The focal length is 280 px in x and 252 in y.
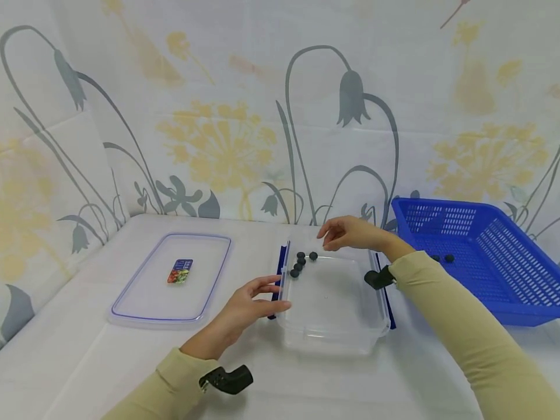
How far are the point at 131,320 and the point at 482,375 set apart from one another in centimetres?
52.3

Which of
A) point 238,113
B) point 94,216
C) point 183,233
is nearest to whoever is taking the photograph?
point 238,113

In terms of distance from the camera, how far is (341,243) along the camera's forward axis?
1.643 feet

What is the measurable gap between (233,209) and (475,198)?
0.625m

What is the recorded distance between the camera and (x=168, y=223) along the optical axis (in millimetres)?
764

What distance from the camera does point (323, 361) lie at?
451 millimetres

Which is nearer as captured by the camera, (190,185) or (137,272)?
(137,272)

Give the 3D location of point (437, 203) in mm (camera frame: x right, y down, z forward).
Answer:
(404, -17, 699)

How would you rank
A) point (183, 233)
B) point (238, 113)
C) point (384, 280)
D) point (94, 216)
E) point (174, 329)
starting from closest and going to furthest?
point (384, 280)
point (174, 329)
point (238, 113)
point (94, 216)
point (183, 233)

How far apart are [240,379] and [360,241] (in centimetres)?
28.3

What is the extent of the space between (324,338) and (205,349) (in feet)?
0.683

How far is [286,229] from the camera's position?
0.745 meters

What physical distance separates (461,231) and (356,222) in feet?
1.374

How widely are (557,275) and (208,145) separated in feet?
2.434

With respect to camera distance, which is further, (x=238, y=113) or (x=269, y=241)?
(x=269, y=241)

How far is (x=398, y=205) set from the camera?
0.670m

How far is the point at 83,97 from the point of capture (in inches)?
22.97

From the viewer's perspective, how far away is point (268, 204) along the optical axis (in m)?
0.739

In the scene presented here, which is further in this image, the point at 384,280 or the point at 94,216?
the point at 94,216

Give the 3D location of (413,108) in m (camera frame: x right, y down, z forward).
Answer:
(0.267, -0.224, 0.547)

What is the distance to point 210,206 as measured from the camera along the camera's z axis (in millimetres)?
767

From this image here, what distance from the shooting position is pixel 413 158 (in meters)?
0.622

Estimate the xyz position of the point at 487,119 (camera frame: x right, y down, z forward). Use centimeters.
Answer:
(42.9, -20.6, 55.3)
